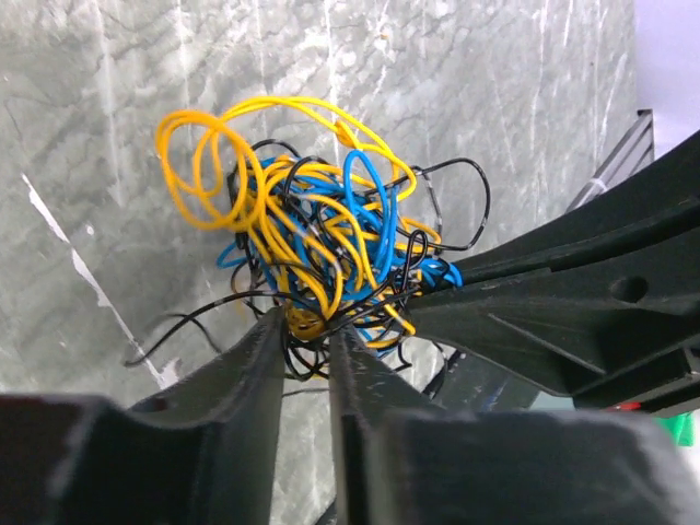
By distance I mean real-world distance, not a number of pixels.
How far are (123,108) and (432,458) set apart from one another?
0.165 meters

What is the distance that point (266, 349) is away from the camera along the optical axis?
10.6cm

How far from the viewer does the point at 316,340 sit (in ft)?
0.489

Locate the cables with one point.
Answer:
(324, 234)

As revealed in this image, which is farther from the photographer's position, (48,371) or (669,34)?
(669,34)

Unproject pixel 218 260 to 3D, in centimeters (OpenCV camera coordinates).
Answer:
(-5.4, -0.1, 19.1)

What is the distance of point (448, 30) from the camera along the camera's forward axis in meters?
0.285

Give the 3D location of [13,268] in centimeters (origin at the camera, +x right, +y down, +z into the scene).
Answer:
(-10.4, 0.2, 14.0)

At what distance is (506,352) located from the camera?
186 millimetres

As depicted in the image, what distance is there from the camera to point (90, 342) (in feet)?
0.522

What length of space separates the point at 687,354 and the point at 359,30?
19.3 cm

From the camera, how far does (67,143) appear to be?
0.481ft

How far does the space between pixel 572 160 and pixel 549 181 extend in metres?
0.052

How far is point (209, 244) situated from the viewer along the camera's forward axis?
18.8 cm

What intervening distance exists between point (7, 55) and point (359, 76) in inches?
5.95

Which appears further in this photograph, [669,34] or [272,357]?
[669,34]

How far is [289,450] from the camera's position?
23.4 centimetres
